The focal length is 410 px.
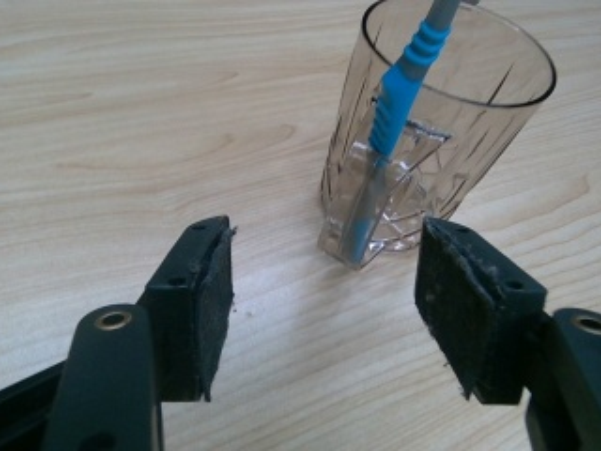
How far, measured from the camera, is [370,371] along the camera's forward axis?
7.16 inches

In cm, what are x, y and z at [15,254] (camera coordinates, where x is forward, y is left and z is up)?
(18.3, 13.2, -1.4)

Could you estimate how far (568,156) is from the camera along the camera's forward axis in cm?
30.0

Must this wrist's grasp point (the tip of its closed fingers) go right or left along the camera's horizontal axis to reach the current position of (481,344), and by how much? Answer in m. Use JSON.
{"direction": "right", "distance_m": 0.028}

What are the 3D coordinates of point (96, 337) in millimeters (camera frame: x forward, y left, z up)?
(62, 32, -17)

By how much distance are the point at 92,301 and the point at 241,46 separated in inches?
8.83

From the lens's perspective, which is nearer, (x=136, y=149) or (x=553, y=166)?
(x=136, y=149)

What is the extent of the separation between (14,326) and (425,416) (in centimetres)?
17.8

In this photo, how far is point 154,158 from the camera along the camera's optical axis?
232 mm

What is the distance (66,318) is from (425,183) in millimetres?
161

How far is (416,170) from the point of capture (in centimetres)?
15.8

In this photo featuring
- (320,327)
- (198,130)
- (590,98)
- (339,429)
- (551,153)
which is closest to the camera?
(339,429)

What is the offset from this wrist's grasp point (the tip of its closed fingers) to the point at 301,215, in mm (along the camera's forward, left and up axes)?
(112, 5, 13)

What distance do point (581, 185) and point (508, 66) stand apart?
147 millimetres

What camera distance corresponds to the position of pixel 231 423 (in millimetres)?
159

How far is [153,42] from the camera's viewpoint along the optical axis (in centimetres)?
29.7

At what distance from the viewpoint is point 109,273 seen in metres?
0.19

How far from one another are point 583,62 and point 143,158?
408 millimetres

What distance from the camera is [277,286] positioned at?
0.20m

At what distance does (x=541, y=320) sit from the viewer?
2.82 inches

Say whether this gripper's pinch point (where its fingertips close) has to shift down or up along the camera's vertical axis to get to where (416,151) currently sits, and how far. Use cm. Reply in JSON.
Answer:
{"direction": "up", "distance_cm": 3.5}

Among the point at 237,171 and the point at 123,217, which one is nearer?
the point at 123,217

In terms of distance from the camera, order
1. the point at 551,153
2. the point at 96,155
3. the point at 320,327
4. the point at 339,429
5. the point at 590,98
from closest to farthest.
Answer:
the point at 339,429 < the point at 320,327 < the point at 96,155 < the point at 551,153 < the point at 590,98

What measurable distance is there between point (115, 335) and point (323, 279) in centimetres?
14.8

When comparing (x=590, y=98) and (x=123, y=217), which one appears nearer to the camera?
(x=123, y=217)

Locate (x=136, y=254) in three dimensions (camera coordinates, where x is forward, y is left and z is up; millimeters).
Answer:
(194, 80, -14)

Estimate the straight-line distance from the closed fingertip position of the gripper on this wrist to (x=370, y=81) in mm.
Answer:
76
